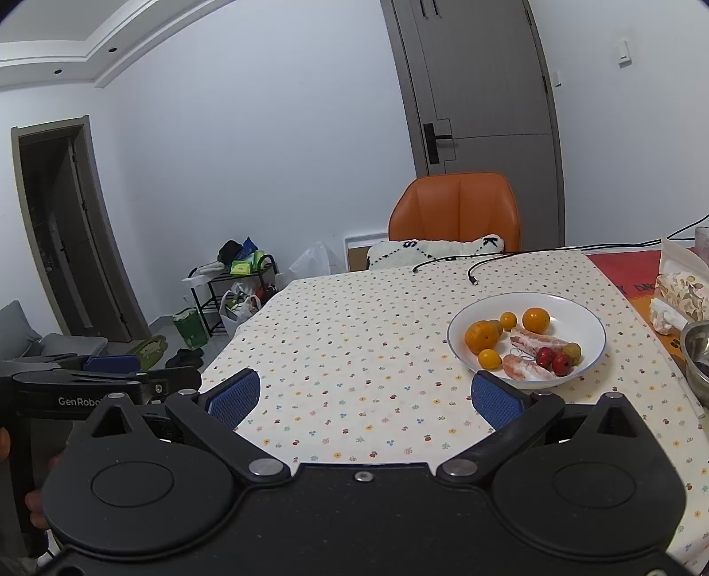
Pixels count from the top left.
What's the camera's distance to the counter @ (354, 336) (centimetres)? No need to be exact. Close to 52 centimetres.
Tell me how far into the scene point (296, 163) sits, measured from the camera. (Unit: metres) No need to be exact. It's about 1.90 metres away.
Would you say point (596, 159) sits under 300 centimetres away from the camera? Yes
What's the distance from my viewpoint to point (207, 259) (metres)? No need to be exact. I'd estimate 2.30 metres.
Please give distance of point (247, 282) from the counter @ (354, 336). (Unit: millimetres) Close to 1718 millimetres.
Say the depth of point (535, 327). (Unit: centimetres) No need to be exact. It's 40 centimetres away.
